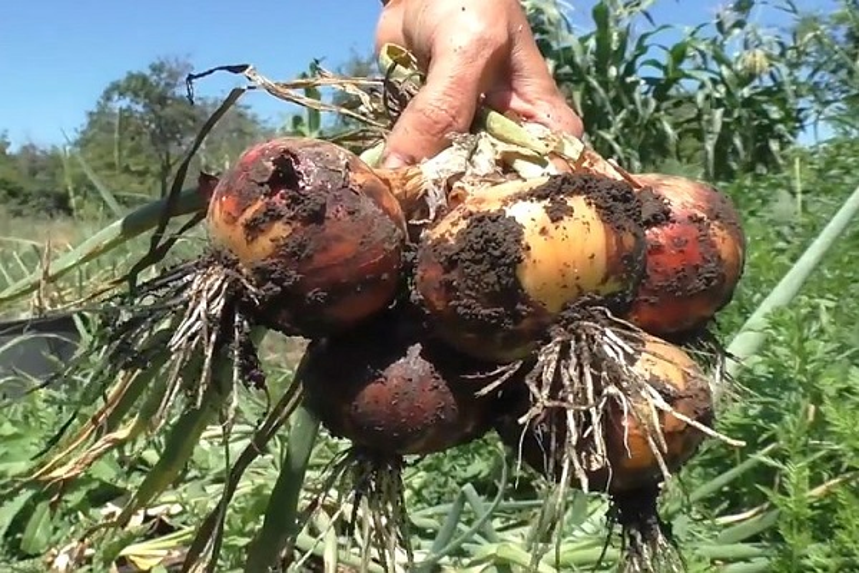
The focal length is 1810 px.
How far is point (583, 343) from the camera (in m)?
0.661
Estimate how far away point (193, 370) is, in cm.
70.5
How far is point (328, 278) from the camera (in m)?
0.654
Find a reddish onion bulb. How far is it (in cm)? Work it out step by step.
Location: (623, 424)
Opposite edges: (523, 459), (709, 396)
Size in pixels = sqrt((709 - 523)**2 + (459 - 396)**2) = 196 px
Real size ~ 7.5 cm
Depth = focal length * real size / size in pixels = 1810 * 7.5 / 196 = 69.3 cm
